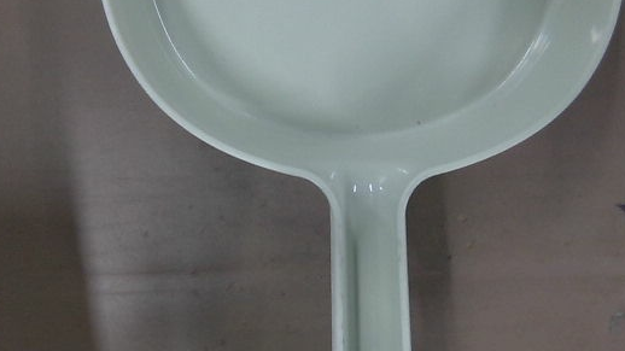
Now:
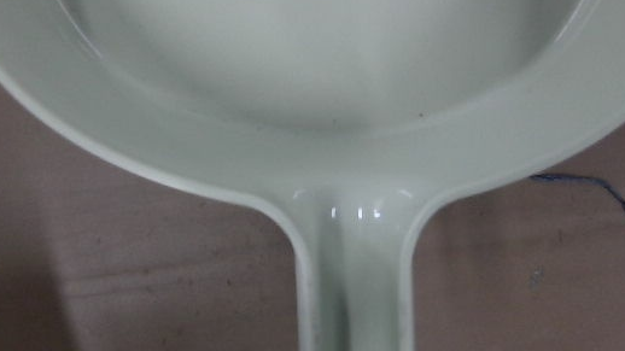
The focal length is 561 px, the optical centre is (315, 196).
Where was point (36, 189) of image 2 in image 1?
[82, 172]
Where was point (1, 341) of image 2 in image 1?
[26, 335]
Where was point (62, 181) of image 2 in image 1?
[111, 165]
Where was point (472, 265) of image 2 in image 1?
[549, 300]
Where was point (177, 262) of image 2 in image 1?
[229, 266]
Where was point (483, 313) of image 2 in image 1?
out of view
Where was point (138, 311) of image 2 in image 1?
[180, 316]
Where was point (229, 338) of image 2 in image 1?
out of view
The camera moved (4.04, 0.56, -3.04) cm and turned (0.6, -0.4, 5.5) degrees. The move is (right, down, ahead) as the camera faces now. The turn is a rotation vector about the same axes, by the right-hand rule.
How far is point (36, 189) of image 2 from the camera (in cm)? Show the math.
Match in image 1: (82, 172)
Lens distortion: small
Without the rotation = (82, 172) rotated by (-0.6, 0.4, -5.5) degrees = (86, 200)
Parallax in x = 86 − 36 = 50 px
Pixels from centre = 86 − 315 = -229 px
Depth = (focal length × move right − pixels from centre × move ahead) / parallax = (561 × 4.04 − (-229) × (-3.04)) / 50 = (2266.44 − 696.16) / 50 = 1570.28 / 50 = 31.4 cm
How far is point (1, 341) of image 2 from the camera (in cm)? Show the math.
Match in image 1: (26, 335)
Lens distortion: small
Without the rotation = (26, 335) rotated by (-0.6, 0.4, -5.5) degrees = (45, 368)
Parallax in x = 45 − 1 = 44 px
Pixels from centre = 45 − 315 = -270 px
Depth = (focal length × move right − pixels from centre × move ahead) / parallax = (561 × 4.04 − (-270) × (-3.04)) / 44 = (2266.44 − 820.8) / 44 = 1445.64 / 44 = 32.9 cm
